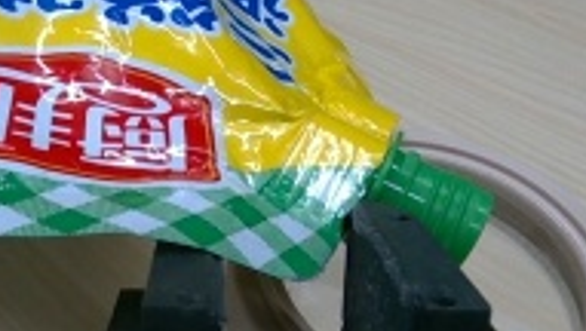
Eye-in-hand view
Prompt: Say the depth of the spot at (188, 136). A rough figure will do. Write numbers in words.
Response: four inches

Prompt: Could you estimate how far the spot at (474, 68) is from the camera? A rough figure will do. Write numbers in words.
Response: fourteen inches

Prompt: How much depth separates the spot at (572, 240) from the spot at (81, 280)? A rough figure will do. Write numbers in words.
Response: four inches

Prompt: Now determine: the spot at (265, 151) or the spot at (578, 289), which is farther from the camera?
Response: the spot at (578, 289)

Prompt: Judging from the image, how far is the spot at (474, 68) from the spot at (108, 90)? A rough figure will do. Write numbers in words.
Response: twelve inches

